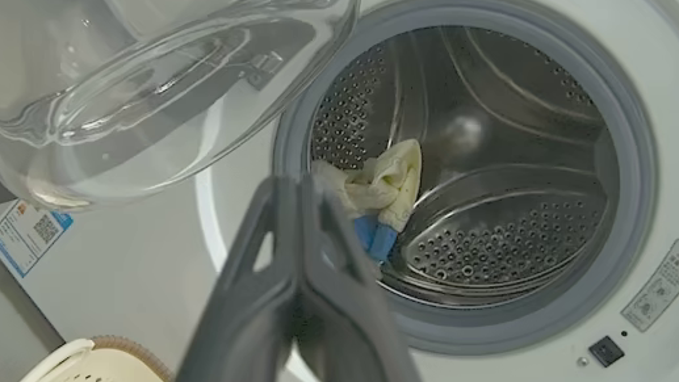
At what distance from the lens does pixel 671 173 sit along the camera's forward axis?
1.797 feet

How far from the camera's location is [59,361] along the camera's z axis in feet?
1.762

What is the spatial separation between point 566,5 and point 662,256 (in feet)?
0.736

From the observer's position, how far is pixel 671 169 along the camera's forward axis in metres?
0.547

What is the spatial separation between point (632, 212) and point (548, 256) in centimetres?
9.9

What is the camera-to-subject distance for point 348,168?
73.4 cm

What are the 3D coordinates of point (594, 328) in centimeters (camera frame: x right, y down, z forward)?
(22.0, 11.8, 59.2)

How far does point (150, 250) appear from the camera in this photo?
2.189ft

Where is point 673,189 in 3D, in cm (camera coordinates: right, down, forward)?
(27.4, -0.2, 55.1)

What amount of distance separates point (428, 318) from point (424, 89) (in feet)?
0.749

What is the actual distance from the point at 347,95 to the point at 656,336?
342 mm

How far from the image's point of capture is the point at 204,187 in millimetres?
646

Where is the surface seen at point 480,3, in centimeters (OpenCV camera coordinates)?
(12.2, -16.2, 54.9)

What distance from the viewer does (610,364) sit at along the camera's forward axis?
0.594 meters

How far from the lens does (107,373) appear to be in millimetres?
638

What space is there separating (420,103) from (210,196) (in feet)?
0.795

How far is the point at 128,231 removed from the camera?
2.198 feet

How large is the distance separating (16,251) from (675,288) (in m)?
0.661
